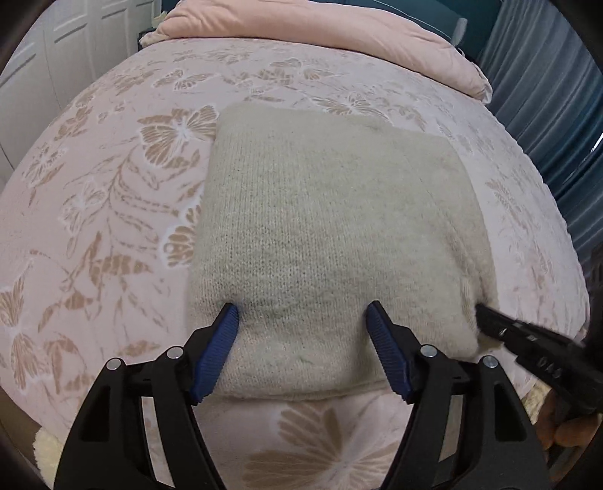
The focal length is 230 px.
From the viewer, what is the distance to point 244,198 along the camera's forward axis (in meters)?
0.14

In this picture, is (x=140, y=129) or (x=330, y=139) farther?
(x=140, y=129)

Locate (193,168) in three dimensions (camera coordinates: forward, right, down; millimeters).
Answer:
(212, -111, -79)

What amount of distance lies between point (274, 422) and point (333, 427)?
0.136 ft

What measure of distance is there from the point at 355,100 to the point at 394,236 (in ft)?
1.16

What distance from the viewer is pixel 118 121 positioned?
23.1 centimetres

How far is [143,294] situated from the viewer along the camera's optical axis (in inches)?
5.56

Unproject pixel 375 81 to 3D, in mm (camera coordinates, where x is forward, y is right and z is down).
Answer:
(470, 192, -422)

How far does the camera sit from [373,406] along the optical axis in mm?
134

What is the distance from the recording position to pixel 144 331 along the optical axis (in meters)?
0.13

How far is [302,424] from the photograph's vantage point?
0.12m

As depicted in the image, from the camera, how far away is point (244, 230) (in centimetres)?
12.5

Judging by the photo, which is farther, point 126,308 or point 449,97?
point 449,97

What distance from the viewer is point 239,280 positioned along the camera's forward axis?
114 mm

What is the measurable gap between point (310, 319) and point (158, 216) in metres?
0.16

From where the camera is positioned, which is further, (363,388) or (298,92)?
(298,92)

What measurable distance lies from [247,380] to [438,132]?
537 millimetres

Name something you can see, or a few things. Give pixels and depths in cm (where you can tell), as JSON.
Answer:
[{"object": "pink duvet", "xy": [320, 26]}, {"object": "bed", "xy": [94, 211]}, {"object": "folded beige knit sweater", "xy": [331, 233], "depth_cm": 13.1}]
